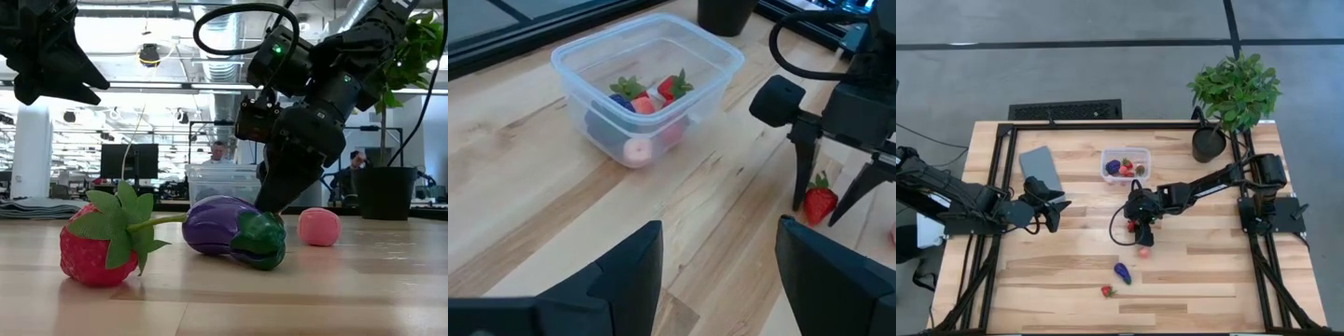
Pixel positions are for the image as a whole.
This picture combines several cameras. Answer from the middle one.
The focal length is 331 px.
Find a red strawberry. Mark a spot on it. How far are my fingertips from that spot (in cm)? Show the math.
Where the fingertips would meet: at (717, 233), depth ~ 11.0 cm
Red strawberry: at (820, 202), depth ~ 31.5 cm
Ahead = object depth - fingertip depth = 31.5 - 11.0 = 20.5 cm
Right of the fingertips ~ 11.8 cm
Down from the fingertips ~ 0.6 cm
Distance = sqrt(ahead**2 + right**2 + down**2) = sqrt(20.5**2 + 11.8**2 + 0.6**2) = 23.7 cm
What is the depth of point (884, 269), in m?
0.07
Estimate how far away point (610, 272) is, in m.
0.07
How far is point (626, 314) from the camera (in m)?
0.07
